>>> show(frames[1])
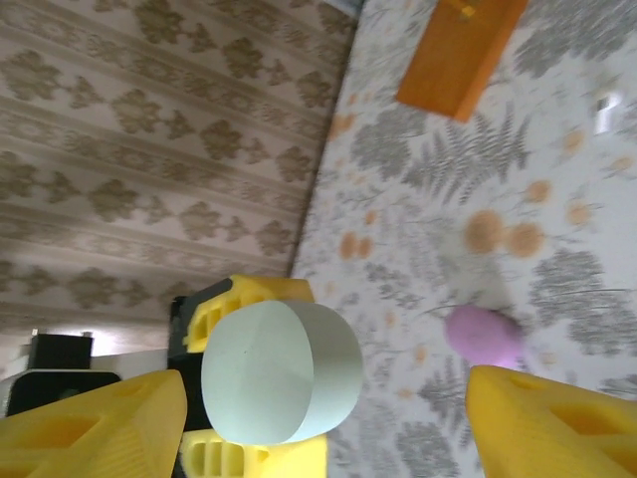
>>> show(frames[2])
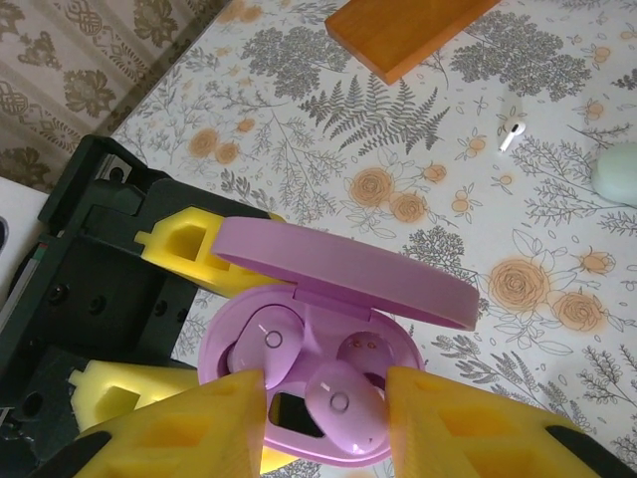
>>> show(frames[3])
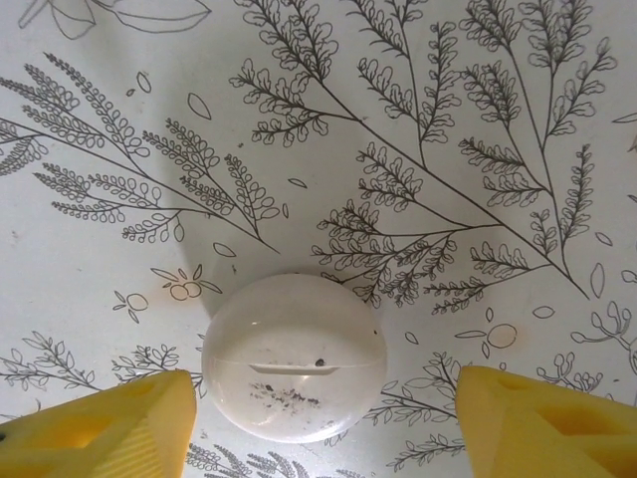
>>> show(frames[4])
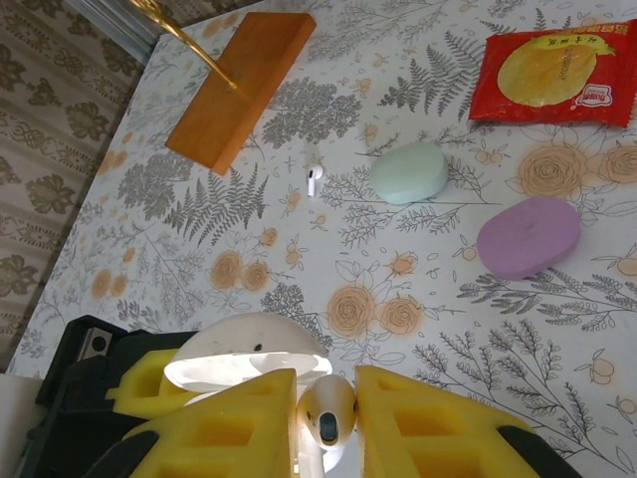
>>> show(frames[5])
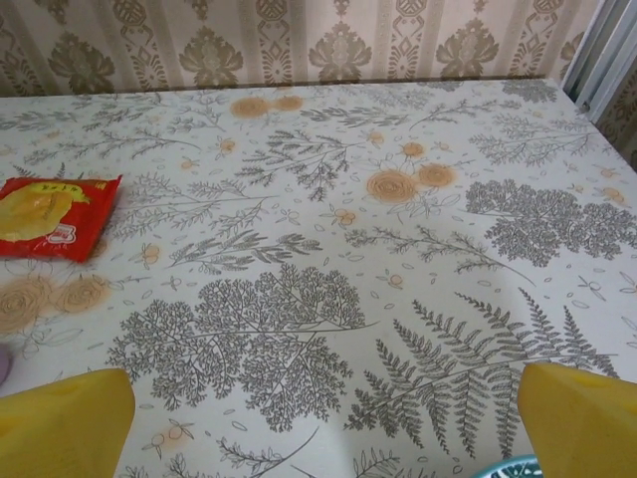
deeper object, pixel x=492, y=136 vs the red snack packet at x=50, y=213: pixel x=492, y=136
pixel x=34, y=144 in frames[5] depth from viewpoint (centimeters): 36.8
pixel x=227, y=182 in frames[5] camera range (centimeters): 33.0
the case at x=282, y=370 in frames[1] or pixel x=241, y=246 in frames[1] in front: case at x=282, y=370 in frames[1]
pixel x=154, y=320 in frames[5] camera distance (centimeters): 24.5
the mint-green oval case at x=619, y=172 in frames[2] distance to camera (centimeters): 27.0
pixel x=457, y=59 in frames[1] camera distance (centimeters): 39.6
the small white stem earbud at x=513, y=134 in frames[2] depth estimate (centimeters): 32.2
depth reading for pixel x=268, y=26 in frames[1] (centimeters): 66.2
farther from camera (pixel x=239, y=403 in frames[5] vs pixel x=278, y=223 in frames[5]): pixel x=278, y=223 in frames[5]
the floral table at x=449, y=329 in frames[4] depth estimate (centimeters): 26.0
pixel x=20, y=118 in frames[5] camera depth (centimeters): 40.0
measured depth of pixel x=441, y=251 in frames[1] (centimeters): 38.2
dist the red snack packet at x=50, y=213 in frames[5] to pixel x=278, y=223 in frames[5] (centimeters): 16.8
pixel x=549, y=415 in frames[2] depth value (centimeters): 6.6
